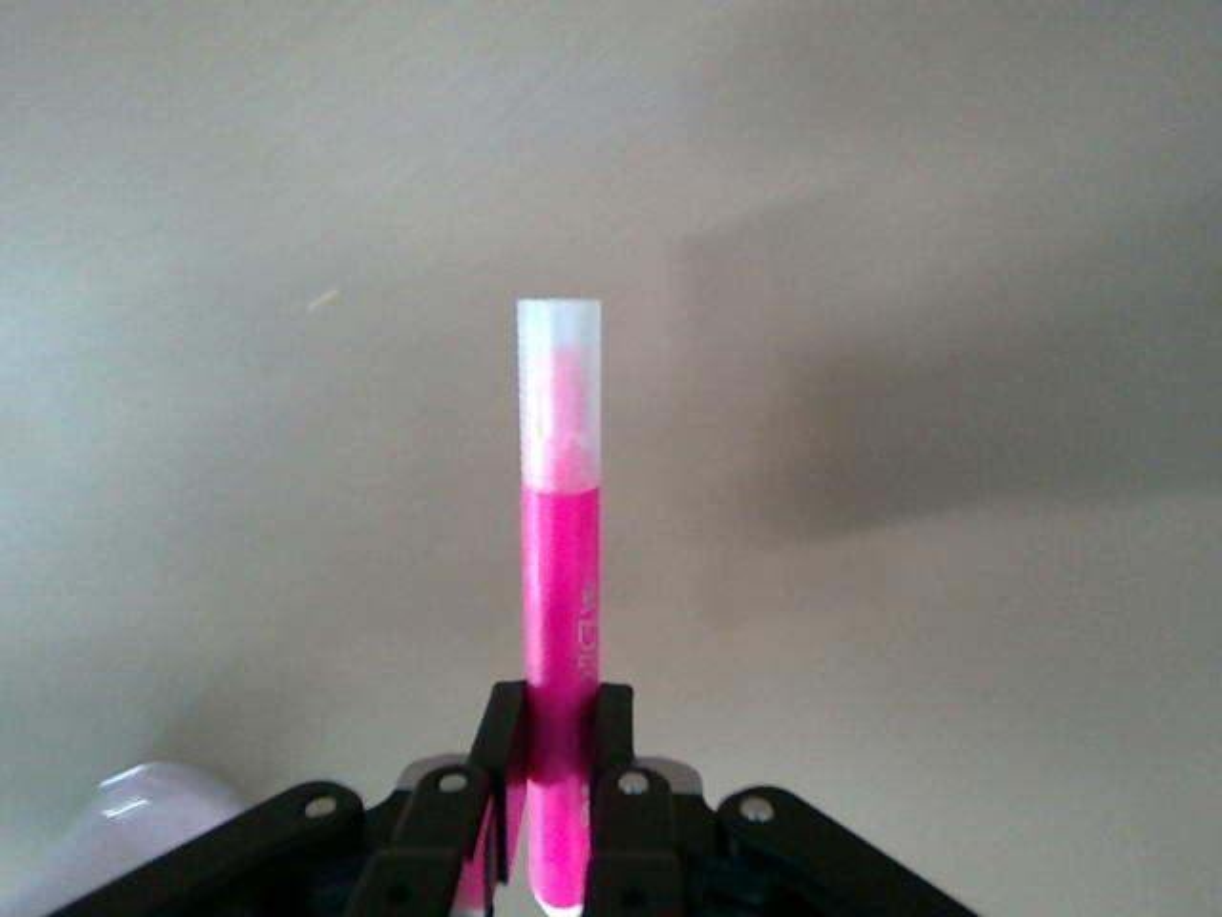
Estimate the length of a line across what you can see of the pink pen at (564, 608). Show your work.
Actual span ≈ 1.5 cm
Edges: (524, 608), (600, 608)
Span in the image = 600 − 524 = 76 px
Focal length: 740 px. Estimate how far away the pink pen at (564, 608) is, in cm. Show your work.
Depth = focal length × actual span ÷ span in the image = 740 × 1.5 ÷ 76 = 14.6 cm
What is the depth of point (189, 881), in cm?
9.5
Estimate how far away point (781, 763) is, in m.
0.293
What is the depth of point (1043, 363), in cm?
19.7
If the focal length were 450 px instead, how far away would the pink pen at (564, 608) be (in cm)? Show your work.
Depth = focal length × actual span ÷ span in the image = 450 × 1.5 ÷ 76 = 8.9 cm
